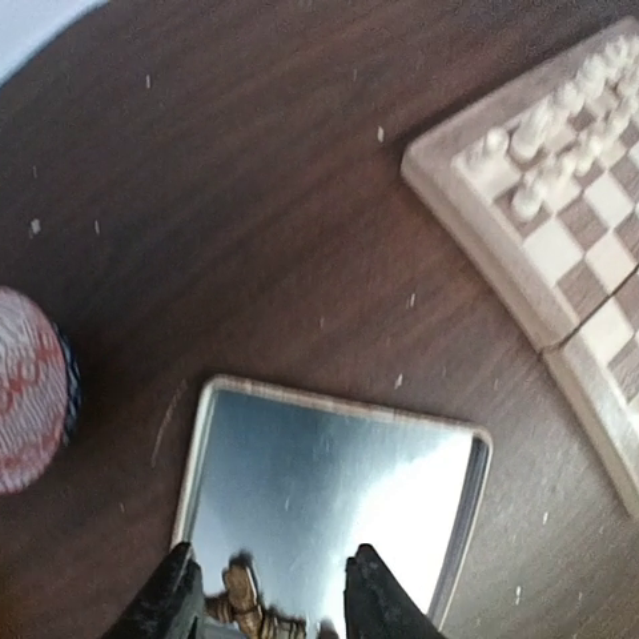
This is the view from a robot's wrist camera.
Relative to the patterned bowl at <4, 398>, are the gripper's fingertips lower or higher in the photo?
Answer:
lower
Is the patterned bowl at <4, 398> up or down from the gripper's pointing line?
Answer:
down
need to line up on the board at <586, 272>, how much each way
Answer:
right 18.3cm; up 3.0cm
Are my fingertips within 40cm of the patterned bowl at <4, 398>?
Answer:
yes
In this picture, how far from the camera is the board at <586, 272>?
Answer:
~21.6cm
